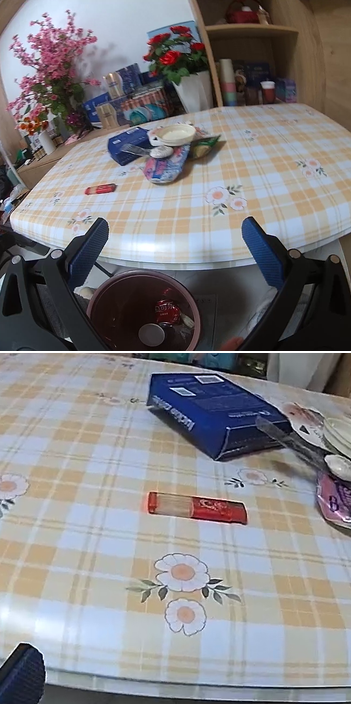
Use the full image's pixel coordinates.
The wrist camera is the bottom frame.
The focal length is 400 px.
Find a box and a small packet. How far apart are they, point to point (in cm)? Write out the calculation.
Box: pixel (214, 412), depth ~ 42.1 cm
Small packet: pixel (198, 509), depth ~ 34.3 cm
Gap in the image plane ~ 11.2 cm
Depth gap = 42.1 - 34.3 = 7.8 cm
Straight-line distance = sqrt(gap in the image plane**2 + depth gap**2) = sqrt(11.2**2 + 7.8**2) = 13.6 cm
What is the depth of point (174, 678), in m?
0.24
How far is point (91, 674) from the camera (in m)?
0.23
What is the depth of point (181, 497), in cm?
35.2
